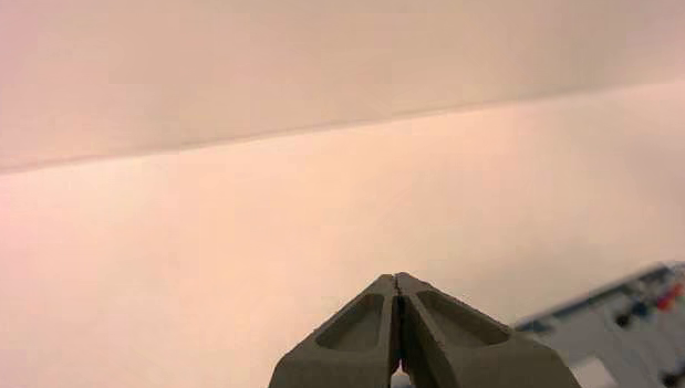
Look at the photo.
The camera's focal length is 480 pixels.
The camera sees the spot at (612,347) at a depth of 38 cm.
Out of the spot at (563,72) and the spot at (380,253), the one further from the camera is the spot at (563,72).
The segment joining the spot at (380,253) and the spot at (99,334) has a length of 28 cm.
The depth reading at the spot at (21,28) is 46 cm.
